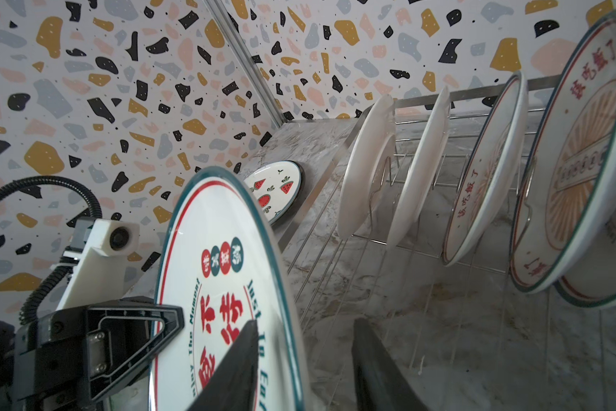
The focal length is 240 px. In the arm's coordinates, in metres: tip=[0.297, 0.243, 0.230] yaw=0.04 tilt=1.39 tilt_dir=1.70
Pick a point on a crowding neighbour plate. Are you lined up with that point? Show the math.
Crowding neighbour plate: pixel (491, 146)
Spot straight below the gripper: (303, 331)
Error right in the image ≈ 0.179 m
Error up in the image ≈ 0.200 m
Image right, in the arm's axes = (cos(yaw), sin(yaw)) = (cos(0.04), sin(0.04)) = (0.999, 0.040)
Image up, in the arm's axes = (-sin(yaw), cos(yaw)) = (-0.040, 0.999)
Move = error right × image right + error up × image up = 0.179 × (0.999, 0.040) + 0.200 × (-0.040, 0.999) = (0.171, 0.207) m
Target = tip + move = (0.297, 0.243) + (0.171, 0.207) = (0.468, 0.450) m
Length of the move = √(0.171² + 0.207²) = 0.268 m
Lined up (within 0.02 m)? 0.268 ≥ 0.02, so no
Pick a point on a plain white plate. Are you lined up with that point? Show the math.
Plain white plate: pixel (433, 138)
Spot straight below the gripper: (303, 331)
Error right in the image ≈ 0.106 m
Error up in the image ≈ 0.152 m
Image right, in the arm's axes = (cos(yaw), sin(yaw)) = (cos(0.04), sin(0.04)) = (0.999, 0.040)
Image up, in the arm's axes = (-sin(yaw), cos(yaw)) = (-0.040, 0.999)
Move = error right × image right + error up × image up = 0.106 × (0.999, 0.040) + 0.152 × (-0.040, 0.999) = (0.100, 0.156) m
Target = tip + move = (0.297, 0.243) + (0.100, 0.156) = (0.397, 0.399) m
Length of the move = √(0.100² + 0.156²) = 0.185 m
Lined up (within 0.02 m)? 0.185 ≥ 0.02, so no
